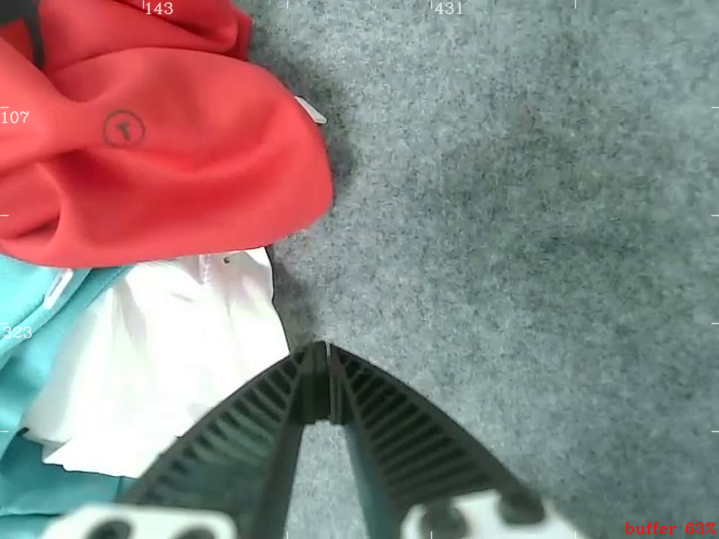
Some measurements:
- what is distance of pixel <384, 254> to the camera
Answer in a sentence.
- Looking through the camera, pixel <384, 254> is about 8.6 inches away.
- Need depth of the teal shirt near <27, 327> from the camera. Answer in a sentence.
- The estimated depth of the teal shirt near <27, 327> from the camera is 6.6 inches.
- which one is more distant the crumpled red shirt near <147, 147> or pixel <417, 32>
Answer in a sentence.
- Ranking the crumpled red shirt near <147, 147> and pixel <417, 32> by depth, the farther comes out as pixel <417, 32>.
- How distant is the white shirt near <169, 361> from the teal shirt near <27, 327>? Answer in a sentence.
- In the real scene, the teal shirt near <27, 327> and the white shirt near <169, 361> are separated by 1.8 inches, point to point.
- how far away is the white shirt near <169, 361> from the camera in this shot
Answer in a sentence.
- The distance between the lens and the white shirt near <169, 361> is 7.4 inches.
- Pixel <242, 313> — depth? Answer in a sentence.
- The camera depth at pixel <242, 313> is 7.6 inches.
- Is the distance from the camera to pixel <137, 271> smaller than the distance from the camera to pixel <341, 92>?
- Yes.
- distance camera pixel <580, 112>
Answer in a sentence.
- The range from the camera to pixel <580, 112> is 8.1 inches.
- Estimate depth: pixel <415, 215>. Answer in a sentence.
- From where the picture was taken, pixel <415, 215> is about 8.5 inches away.
